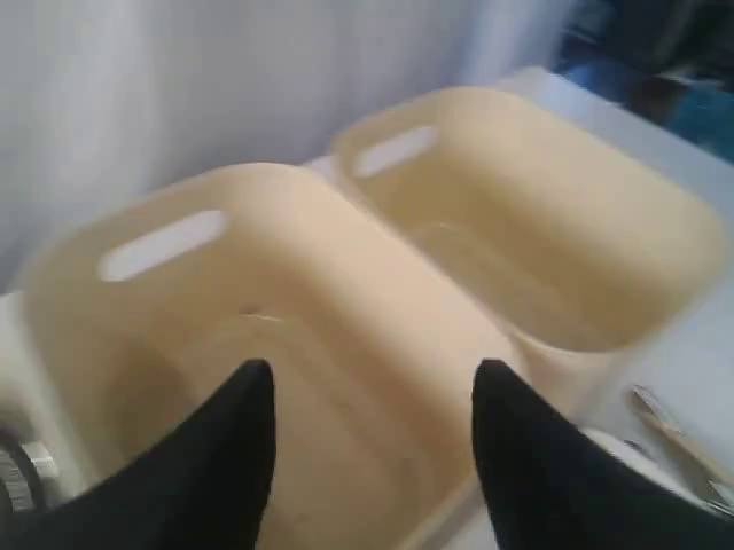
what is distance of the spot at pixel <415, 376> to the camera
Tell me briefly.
I'd estimate 35.2 cm.

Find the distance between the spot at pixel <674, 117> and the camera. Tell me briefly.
Roughly 151.2 cm from the viewpoint.

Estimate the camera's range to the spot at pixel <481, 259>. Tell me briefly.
About 53.4 cm.

